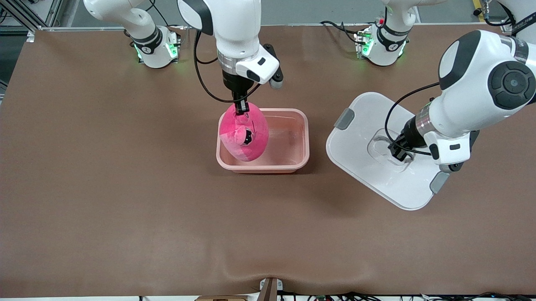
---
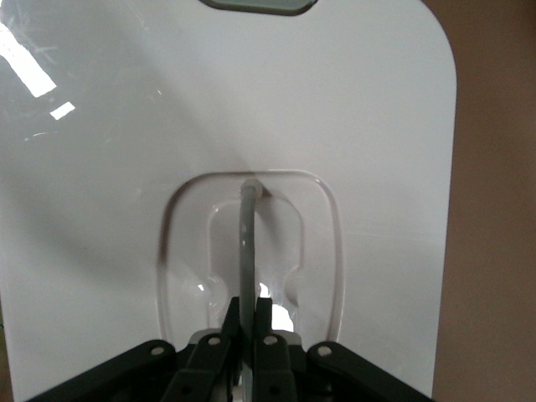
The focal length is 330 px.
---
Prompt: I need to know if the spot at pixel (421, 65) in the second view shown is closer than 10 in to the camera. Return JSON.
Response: {"estimate": true}

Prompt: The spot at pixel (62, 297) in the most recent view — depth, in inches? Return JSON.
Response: {"estimate_in": 6.0}

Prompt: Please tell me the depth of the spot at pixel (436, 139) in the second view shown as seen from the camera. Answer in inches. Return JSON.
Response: {"estimate_in": 6.5}

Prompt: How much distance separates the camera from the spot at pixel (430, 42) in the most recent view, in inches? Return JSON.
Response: {"estimate_in": 6.1}

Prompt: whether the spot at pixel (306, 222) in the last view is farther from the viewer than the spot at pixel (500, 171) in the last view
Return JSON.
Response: {"estimate": false}

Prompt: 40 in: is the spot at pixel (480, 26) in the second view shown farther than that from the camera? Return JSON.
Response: {"estimate": false}

